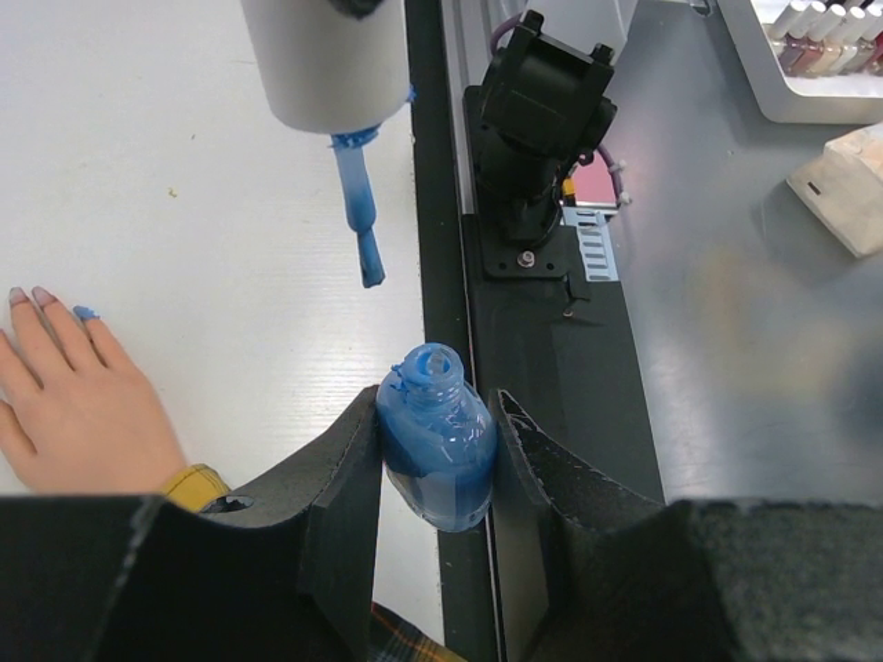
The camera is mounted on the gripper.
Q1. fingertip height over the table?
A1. About 0.233 meters.

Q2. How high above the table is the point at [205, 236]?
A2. About 0.000 meters.

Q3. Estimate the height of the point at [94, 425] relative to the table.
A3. About 0.035 meters.

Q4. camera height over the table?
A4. About 0.377 meters.

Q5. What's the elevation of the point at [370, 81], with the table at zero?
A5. About 0.332 meters.

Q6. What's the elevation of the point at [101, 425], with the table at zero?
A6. About 0.034 meters.

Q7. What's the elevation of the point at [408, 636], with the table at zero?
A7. About 0.027 meters.

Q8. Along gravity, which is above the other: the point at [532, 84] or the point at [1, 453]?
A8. The point at [532, 84].

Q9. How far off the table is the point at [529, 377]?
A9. About 0.000 meters.

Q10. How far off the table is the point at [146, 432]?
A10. About 0.028 meters.

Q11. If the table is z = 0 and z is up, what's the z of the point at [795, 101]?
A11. About 0.027 meters.

